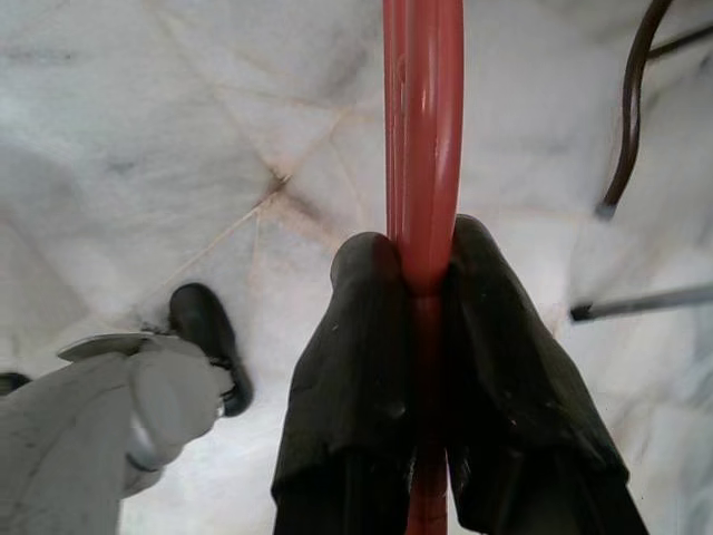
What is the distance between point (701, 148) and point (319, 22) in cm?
69.3

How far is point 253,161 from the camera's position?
605 millimetres

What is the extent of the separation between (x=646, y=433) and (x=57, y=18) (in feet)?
3.618

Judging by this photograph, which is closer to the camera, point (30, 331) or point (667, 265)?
point (30, 331)

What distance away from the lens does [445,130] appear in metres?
0.067

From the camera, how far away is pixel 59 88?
56.4cm

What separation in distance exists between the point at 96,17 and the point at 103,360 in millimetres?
503

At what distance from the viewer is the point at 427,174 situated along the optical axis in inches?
2.70

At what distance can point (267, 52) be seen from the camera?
60.1cm

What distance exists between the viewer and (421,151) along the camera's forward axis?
68mm

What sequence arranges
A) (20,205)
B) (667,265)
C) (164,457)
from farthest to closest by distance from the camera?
(667,265) > (20,205) > (164,457)

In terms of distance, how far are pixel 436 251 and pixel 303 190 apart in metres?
0.559

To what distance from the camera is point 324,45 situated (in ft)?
2.011

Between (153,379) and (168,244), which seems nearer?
(153,379)

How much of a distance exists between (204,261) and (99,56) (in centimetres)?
28.8

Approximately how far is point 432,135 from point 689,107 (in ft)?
3.133

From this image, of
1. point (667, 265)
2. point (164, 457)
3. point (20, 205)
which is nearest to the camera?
point (164, 457)

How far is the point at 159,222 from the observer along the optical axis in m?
0.591

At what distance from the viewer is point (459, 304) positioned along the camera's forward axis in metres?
0.069

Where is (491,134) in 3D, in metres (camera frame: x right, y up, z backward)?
(0.201, 0.189, -0.668)

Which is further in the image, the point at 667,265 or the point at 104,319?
the point at 667,265

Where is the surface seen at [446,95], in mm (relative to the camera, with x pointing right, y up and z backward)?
(13, 25, -67)

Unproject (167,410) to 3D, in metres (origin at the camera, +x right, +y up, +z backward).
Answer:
(-0.126, -0.099, -0.301)
